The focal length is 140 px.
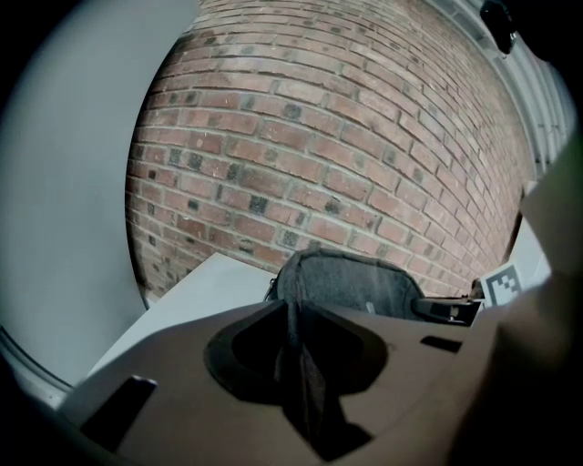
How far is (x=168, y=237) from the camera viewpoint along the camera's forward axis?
366 millimetres

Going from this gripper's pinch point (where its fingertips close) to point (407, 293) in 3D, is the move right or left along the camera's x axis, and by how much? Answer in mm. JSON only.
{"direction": "right", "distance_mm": 183}

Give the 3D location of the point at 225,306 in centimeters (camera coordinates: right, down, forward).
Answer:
(-12.7, 14.4, 23.7)

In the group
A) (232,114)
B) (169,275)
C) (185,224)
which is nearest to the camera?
(232,114)

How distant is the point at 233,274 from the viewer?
0.324m

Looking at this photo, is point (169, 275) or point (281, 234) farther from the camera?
point (169, 275)

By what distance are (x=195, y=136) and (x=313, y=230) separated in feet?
1.306

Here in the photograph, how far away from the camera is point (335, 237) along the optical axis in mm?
344

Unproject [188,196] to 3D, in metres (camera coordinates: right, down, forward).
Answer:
(-0.283, -0.103, 0.323)

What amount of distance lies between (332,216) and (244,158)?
25.3 cm

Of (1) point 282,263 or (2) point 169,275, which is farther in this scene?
(2) point 169,275

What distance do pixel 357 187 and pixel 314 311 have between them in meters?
0.308

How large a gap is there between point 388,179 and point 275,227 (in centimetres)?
31.3

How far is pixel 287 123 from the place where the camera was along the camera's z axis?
0.865ft

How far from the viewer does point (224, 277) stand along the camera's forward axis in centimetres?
30.4

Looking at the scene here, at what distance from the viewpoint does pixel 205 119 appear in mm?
258

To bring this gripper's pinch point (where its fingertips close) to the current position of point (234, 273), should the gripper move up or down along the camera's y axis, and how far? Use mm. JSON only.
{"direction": "down", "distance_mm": 50}

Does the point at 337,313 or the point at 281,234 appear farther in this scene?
the point at 281,234

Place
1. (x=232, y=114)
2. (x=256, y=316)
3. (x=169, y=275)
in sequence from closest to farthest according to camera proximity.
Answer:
(x=256, y=316) → (x=232, y=114) → (x=169, y=275)

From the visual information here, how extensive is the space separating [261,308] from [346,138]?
1.175 ft

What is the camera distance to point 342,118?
0.253 meters

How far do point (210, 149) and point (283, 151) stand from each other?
185mm

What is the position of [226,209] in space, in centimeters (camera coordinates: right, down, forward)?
(-16.5, -6.0, 33.2)

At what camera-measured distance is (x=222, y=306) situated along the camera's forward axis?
234 mm

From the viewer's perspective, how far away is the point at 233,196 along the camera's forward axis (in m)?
0.321

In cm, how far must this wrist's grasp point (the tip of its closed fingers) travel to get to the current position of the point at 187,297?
24.1

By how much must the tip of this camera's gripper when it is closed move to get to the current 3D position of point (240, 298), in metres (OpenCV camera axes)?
(-0.113, 0.087, 0.158)
